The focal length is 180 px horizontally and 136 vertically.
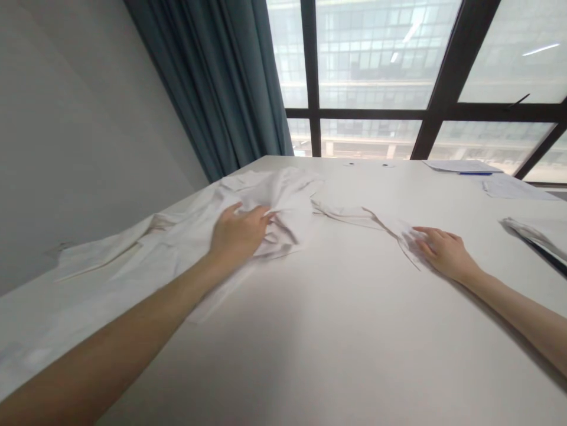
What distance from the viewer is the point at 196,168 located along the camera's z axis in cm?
152.0

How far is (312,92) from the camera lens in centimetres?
117.5

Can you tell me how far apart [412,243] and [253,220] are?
1.057 ft

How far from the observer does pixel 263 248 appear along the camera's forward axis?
33.5 cm

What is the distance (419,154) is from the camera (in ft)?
3.81

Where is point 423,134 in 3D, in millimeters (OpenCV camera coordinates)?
(964, -737, 1086)

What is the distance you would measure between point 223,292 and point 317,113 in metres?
1.42

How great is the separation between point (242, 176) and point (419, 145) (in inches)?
51.19

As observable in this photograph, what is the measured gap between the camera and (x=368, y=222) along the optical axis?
1.432 ft

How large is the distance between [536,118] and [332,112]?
1.33 metres

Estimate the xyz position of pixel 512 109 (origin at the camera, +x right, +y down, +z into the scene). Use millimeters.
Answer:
(1426, -885, 826)

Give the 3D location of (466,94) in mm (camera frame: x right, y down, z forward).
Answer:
(1092, -970, 868)

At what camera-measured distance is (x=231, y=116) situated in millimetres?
1277

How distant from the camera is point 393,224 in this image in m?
0.40

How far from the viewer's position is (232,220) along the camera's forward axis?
0.956ft

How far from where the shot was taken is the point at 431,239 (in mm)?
287
